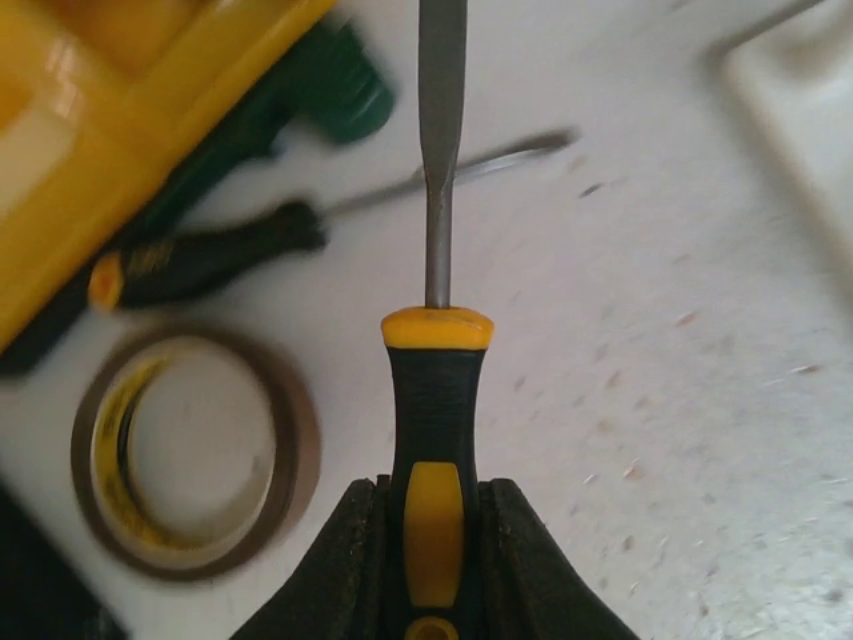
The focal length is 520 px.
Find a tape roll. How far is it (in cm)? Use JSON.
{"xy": [125, 526], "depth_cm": 20.1}
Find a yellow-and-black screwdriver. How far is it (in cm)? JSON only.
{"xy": [436, 340], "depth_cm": 8.0}
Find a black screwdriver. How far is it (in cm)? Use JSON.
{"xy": [181, 267], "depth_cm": 19.7}
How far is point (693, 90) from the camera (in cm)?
18.8
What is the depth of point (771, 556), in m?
0.168
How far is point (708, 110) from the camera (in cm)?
18.6
